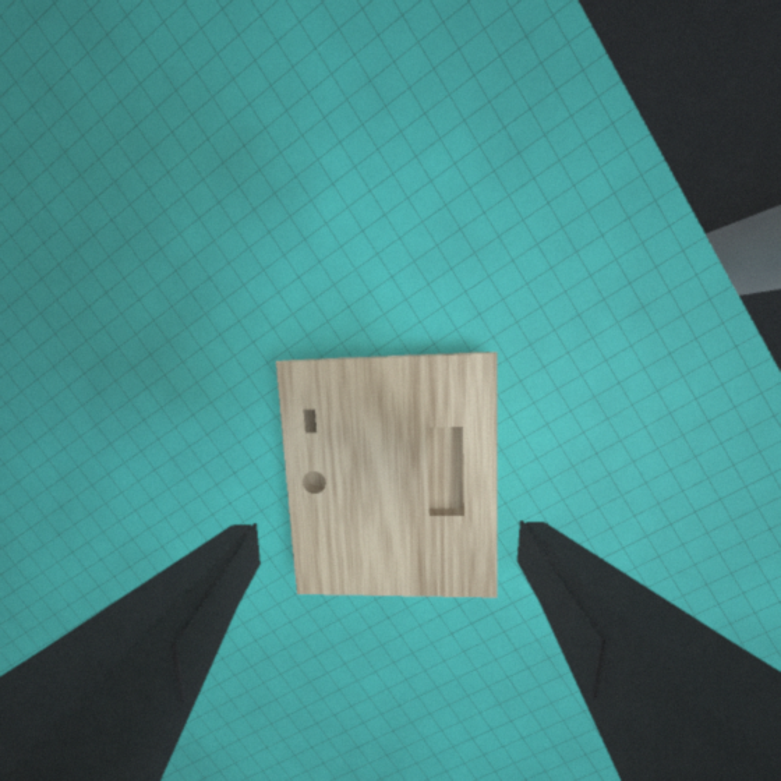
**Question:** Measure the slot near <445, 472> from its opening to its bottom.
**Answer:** 0.3 inches

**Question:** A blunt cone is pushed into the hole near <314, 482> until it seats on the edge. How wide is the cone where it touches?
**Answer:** 0.4 inches

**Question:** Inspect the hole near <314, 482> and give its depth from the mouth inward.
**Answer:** 0.3 inches

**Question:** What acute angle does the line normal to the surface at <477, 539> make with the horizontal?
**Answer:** 90°

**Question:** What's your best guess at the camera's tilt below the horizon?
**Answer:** 81°

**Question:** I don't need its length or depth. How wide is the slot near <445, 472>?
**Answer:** 0.6 inches

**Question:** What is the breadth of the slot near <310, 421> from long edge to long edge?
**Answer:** 0.2 inches

